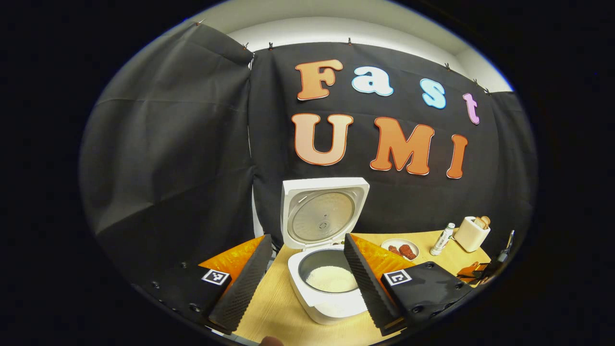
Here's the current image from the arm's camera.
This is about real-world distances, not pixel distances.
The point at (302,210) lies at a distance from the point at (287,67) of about 0.884 m.
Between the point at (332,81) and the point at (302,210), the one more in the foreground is the point at (302,210).
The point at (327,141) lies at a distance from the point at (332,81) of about 0.378 m.
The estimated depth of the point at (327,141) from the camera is 0.762 m.
